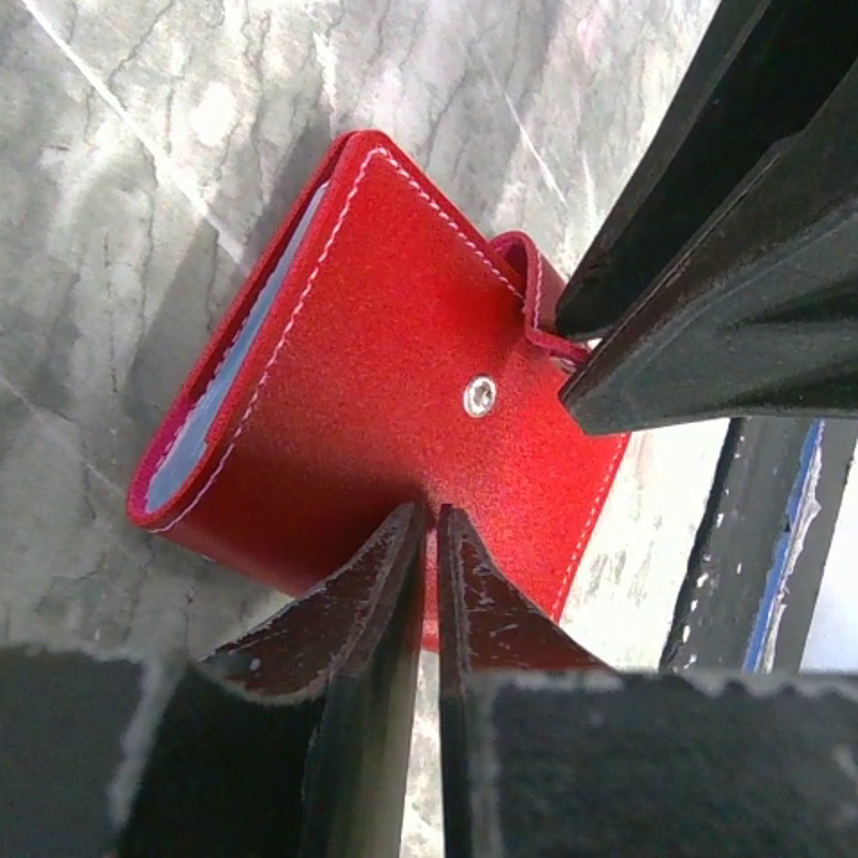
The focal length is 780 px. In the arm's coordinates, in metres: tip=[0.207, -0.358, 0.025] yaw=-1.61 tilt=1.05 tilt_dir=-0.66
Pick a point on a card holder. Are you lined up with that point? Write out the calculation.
Card holder: pixel (364, 403)
Where the gripper would land, going straight down: (376, 509)
Offset right in the picture ≈ -0.015 m
Offset up in the picture ≈ 0.023 m
Picture right, in the arm's axes = (cos(yaw), sin(yaw)) = (cos(-1.61), sin(-1.61)) = (-0.039, -0.999)
Picture up, in the arm's axes = (-sin(yaw), cos(yaw)) = (0.999, -0.039)
Move = offset right × picture right + offset up × picture up = -0.015 × (-0.039, -0.999) + 0.023 × (0.999, -0.039) = (0.024, 0.014) m
New position = tip + move = (0.207, -0.358) + (0.024, 0.014) = (0.231, -0.344) m
Distance to move = √(0.024² + 0.014²) = 0.028 m
Lined up (within 0.02 m)? 0.028 ≥ 0.02, so no
